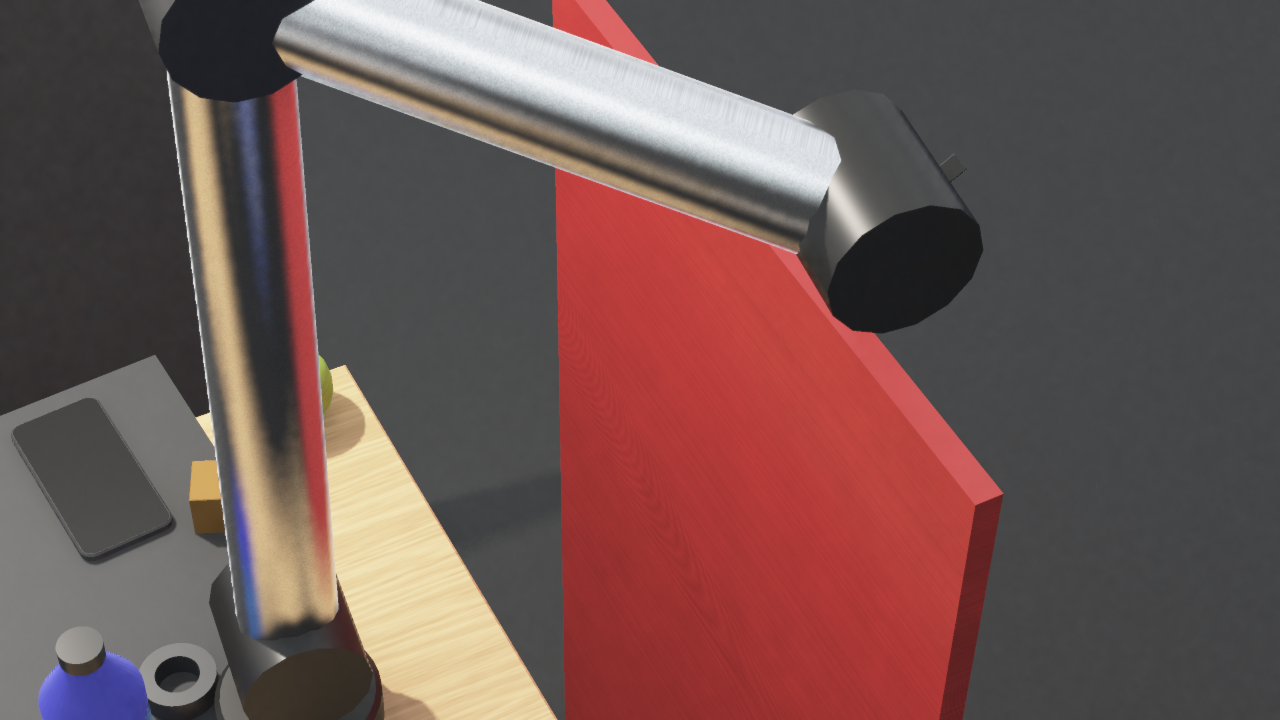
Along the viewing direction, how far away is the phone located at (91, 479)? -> 1.90m.
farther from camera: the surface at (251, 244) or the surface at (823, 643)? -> The surface at (823, 643).
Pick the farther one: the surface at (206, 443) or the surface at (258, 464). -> The surface at (206, 443).
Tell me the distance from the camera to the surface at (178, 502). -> 1.90m.
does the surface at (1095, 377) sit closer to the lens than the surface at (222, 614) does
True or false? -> False.
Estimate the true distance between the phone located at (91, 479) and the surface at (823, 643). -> 0.57m.
